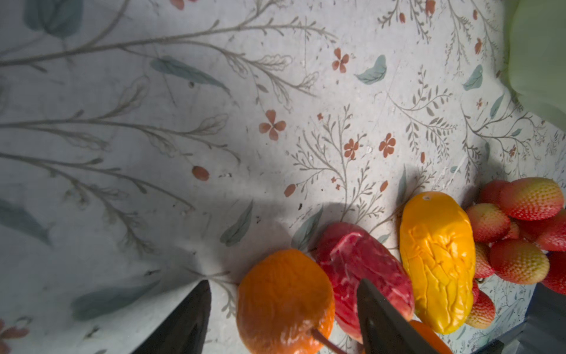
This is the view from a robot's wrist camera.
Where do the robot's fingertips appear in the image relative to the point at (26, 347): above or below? Above.
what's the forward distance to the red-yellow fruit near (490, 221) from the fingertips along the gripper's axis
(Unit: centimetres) 9 centimetres.
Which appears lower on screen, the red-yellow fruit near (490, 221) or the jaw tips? The jaw tips.
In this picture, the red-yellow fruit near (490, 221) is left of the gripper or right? Right.
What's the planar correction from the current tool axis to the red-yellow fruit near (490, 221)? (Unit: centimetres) Right: 21 centimetres, then down: 4 centimetres.
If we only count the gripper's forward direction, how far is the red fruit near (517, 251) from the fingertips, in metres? 0.07 metres.
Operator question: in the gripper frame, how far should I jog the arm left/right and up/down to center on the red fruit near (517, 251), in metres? Right: 0.22 metres, then down: 0.05 metres.
